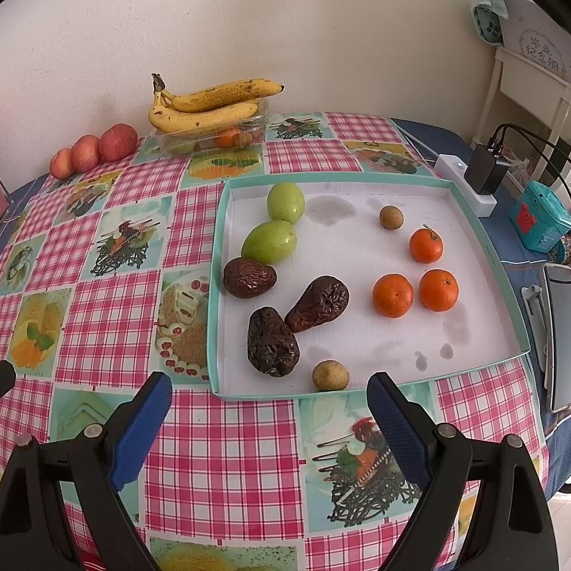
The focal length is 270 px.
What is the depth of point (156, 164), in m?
0.38
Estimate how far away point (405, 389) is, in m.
0.19
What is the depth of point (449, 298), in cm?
19.3
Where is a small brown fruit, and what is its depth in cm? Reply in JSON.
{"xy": [330, 374], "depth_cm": 17.9}
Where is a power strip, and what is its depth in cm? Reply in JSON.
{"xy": [467, 187], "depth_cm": 27.5}
